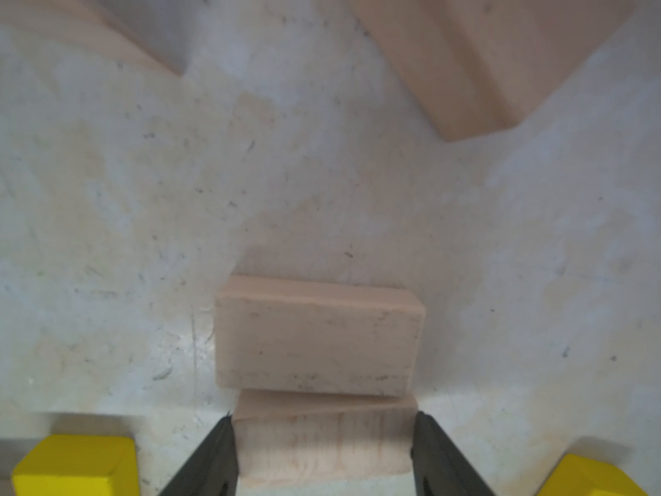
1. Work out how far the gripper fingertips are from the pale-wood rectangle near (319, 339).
around 1.3in
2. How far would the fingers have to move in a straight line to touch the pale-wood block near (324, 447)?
around 0.4in
